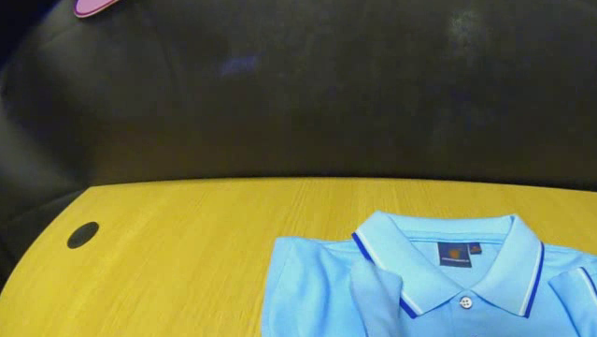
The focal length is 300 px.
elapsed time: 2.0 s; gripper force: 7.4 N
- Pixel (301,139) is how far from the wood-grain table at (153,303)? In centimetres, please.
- 23.2 cm
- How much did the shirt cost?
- I can't tell from the photo.
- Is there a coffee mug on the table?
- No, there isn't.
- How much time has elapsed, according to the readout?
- 2.0 s
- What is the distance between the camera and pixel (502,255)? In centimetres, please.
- 18.3 cm
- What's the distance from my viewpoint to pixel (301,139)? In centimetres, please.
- 32.8 cm
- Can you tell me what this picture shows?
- A light blue polo shirt with white and dark blue trim lies on a yellowish wooden table in front of a dark backdrop, with a bit of something pink at the top left.
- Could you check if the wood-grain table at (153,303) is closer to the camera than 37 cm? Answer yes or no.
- yes
